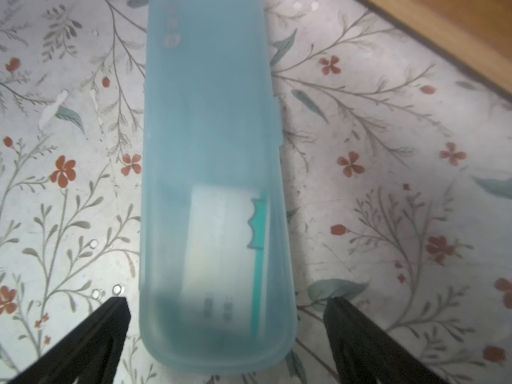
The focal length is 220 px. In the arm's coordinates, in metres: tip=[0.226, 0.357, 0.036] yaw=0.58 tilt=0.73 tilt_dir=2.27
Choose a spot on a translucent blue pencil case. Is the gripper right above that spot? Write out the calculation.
Translucent blue pencil case: at (213, 194)
Where the gripper would land: (231, 301)
Offset right in the picture ≈ -0.011 m
Offset up in the picture ≈ 0.056 m
Picture right, in the arm's axes = (cos(yaw), sin(yaw)) = (cos(0.58), sin(0.58)) = (0.836, 0.548)
Picture up, in the arm's axes = (-sin(yaw), cos(yaw)) = (-0.548, 0.836)
Move = offset right * picture right + offset up * picture up = -0.011 * (0.836, 0.548) + 0.056 * (-0.548, 0.836) = (-0.040, 0.041) m
Goal = tip + move = (0.226, 0.357) + (-0.040, 0.041) = (0.186, 0.398) m
Length of the move = sqrt((-0.040)^2 + 0.041^2) = 0.057 m
Lined up (within 0.02 m)? 0.057 >= 0.02, so no
